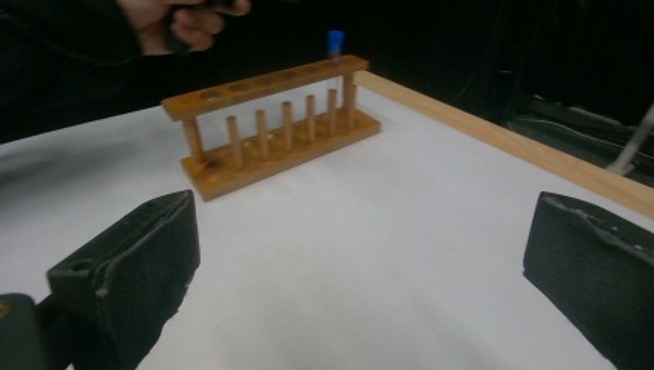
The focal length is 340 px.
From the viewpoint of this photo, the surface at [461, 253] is 0.282 metres away.
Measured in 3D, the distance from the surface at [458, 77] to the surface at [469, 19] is 0.236 metres.
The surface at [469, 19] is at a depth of 1.317 metres.
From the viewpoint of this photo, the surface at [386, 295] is 0.251 metres away.
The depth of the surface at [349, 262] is 0.275 metres.
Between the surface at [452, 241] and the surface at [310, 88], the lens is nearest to the surface at [452, 241].
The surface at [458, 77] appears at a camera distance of 1.460 metres.
